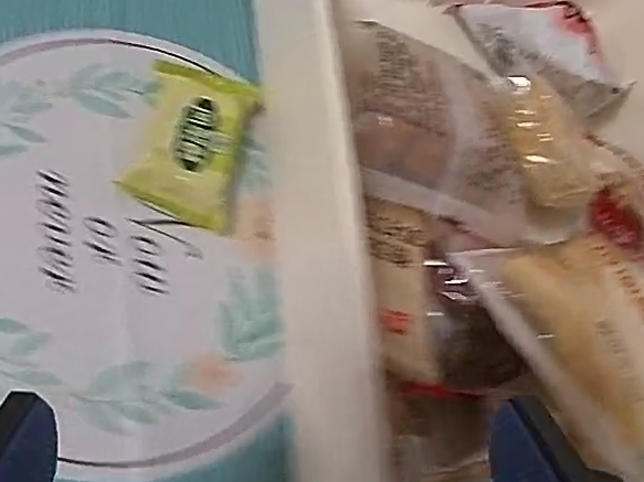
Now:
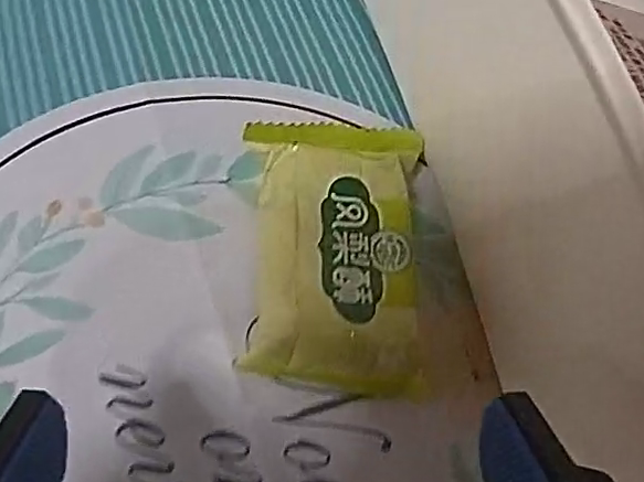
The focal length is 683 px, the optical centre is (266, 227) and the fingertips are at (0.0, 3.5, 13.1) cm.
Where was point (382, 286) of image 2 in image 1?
[211, 158]
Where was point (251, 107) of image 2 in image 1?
[167, 57]
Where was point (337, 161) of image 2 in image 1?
[203, 90]
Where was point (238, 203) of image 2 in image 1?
[144, 105]
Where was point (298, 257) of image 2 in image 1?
[165, 132]
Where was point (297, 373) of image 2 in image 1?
[149, 195]
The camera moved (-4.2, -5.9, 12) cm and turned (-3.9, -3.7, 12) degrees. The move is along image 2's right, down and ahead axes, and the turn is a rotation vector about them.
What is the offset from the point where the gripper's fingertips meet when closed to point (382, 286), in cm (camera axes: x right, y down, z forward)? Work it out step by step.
In image 1: (211, 158)
Lens distortion: small
Without the rotation = (211, 158) rotated by (3.9, 3.7, -12) degrees = (237, 120)
Parallax in y = 120 - 286 = -166 px
Pixels from centre = 120 - 227 = -107 px
Depth = (focal length * move down - pixels from centre * move ahead) / parallax = (683 * (-5.9) - (-107) * 12) / (-166) = (-4029.7 - (-1284)) / (-166) = -2745.7 / (-166) = 16.5 cm
Right of the camera = (x - centre x) * depth / focal length = (382 - 266) * 16.5 / 683 = 2.8 cm
Down from the camera = (y - centre y) * depth / focal length = (286 - 227) * 16.5 / 683 = 1.4 cm
Offset = (right, down, depth) - fingertips = (2.8, 1.4, 16.5) - (0.0, 3.5, 13.1) = (2.8, -2.1, 3.4) cm
Would the fingertips close on that exact spot? no
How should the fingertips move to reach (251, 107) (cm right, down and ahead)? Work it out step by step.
In image 1: (167, 57)
Lens distortion: too large to triangulate
Estimated depth ≈ 19.5 cm
Right of the camera = (x - centre x) * depth / focal length = (251 - 266) * 19.5 / 683 = -0.4 cm
Down from the camera = (y - centre y) * depth / focal length = (107 - 227) * 19.5 / 683 = -3.4 cm
Offset = (right, down, depth) - fingertips = (-0.4, -3.4, 19.5) - (0.0, 3.5, 13.1) = (-0.4, -6.9, 6.4) cm
Would the fingertips close on that exact spot? no
